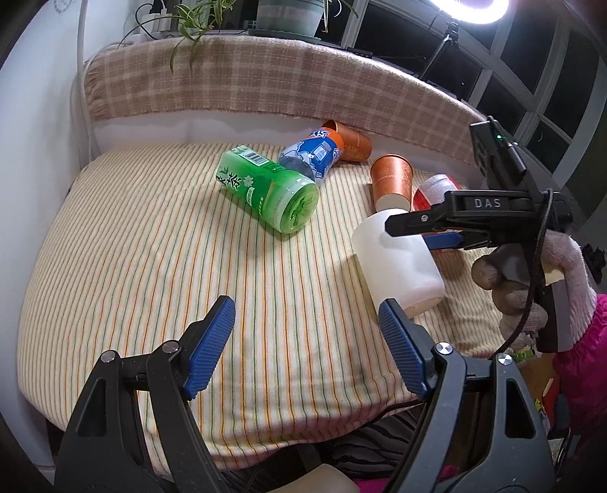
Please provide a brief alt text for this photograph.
Robotic grippers over a cluttered striped tablecloth
the white cup at (398, 261) vs pixel (381, 208), which is further away
Pixel (381, 208).
please estimate depth for pixel (289, 237)
Roughly is fine.
Around 26 cm.
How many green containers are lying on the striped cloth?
There is one green container lying on the cloth.
Say which is nearer to the lens: pixel (448, 163) or pixel (400, 160).
Pixel (400, 160).
Camera distance of the desk at (152, 247)? Roughly is fine.
Around 21 cm.
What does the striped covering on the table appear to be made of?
Woven fabric
